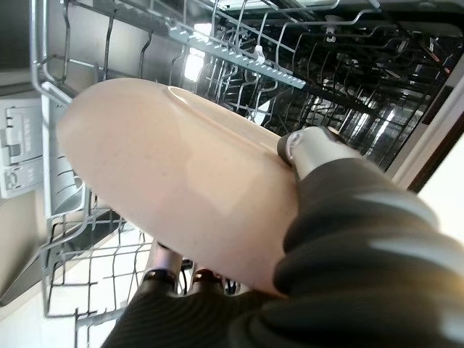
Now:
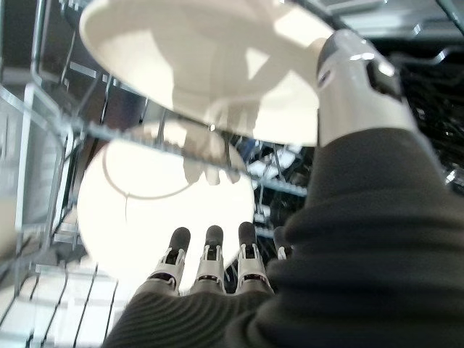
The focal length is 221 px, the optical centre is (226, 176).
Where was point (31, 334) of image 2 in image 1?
[74, 310]
